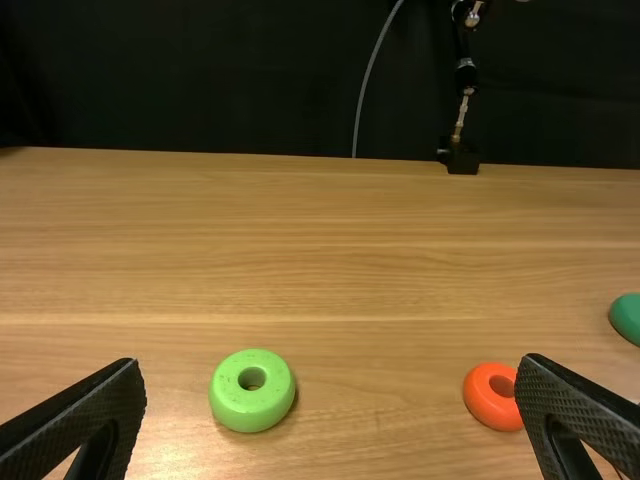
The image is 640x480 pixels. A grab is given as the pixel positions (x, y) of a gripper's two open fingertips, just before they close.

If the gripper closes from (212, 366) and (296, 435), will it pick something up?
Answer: Yes

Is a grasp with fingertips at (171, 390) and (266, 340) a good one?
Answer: No

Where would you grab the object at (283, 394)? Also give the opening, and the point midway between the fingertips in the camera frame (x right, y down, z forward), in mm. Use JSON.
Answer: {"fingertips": [[191, 403], [311, 390]], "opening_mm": 73, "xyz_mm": [-44, 99, 243]}

